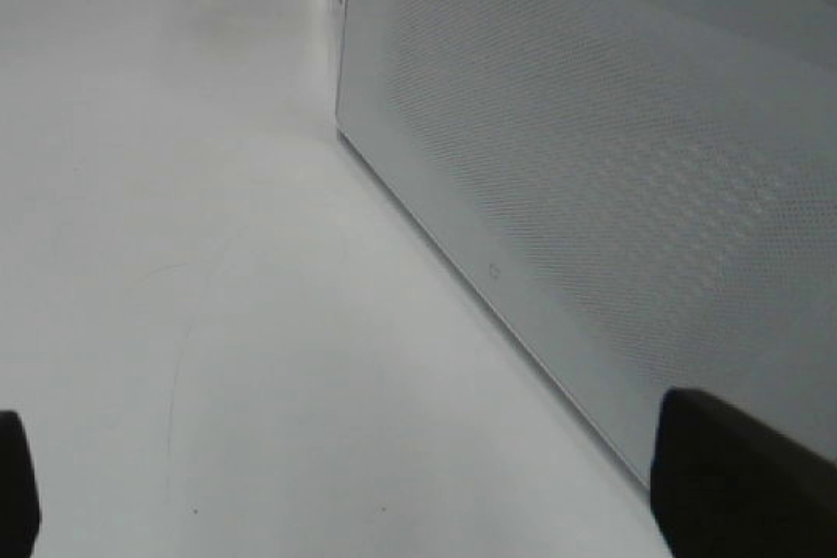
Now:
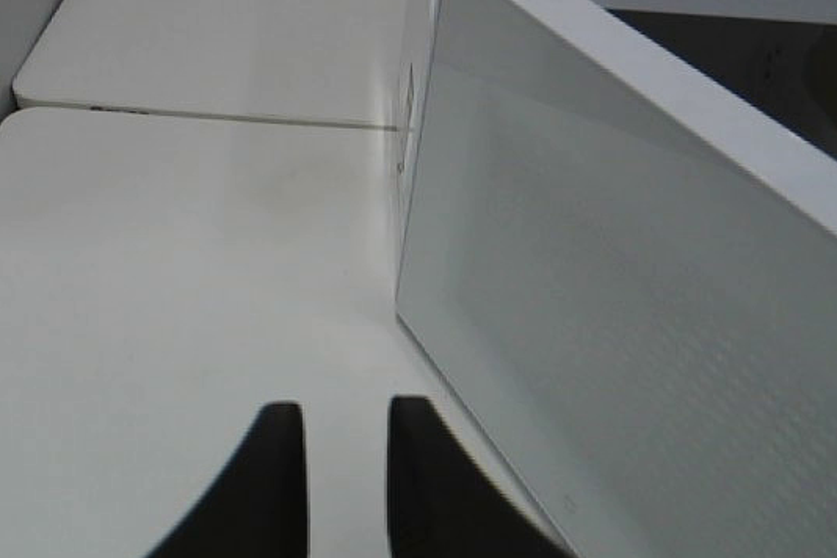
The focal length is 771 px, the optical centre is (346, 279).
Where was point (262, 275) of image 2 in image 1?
[204, 100]
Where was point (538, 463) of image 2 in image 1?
[467, 246]
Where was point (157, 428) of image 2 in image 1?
[104, 233]
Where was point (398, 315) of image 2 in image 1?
[339, 131]
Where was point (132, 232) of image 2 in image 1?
[71, 62]
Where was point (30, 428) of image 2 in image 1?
out of view
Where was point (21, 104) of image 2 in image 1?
out of view
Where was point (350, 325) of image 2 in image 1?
[291, 143]
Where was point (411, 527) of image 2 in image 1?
on the gripper
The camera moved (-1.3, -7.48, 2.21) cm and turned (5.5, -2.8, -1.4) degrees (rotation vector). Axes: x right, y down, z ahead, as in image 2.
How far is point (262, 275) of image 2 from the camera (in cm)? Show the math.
In image 1: (204, 100)
Lens distortion: small
Corrected for the turn = (204, 100) rotated by (-5.5, 2.8, 1.4) degrees = (248, 175)
Shift in y = 175 - 275 = -100 px
Pixels from centre = 175 - 279 = -104 px
Depth = (focal length × move down - pixels from centre × move ahead) / shift = (771 × (-7.48) - (-104) × 2.21) / (-100) = (-5767.08 - (-229.84)) / (-100) = -5537.24 / (-100) = 55.4 cm
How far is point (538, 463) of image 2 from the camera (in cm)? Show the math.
In image 1: (467, 246)
Lens distortion: small
Corrected for the turn = (467, 246) rotated by (-5.5, 2.8, 1.4) degrees = (506, 324)
Shift in y = 324 - 463 = -139 px
Pixels from centre = 324 - 279 = 45 px
Depth = (focal length × move down - pixels from centre × move ahead) / shift = (771 × (-7.48) - 45 × 2.21) / (-139) = (-5767.08 - 99.45) / (-139) = -5866.53 / (-139) = 42.2 cm
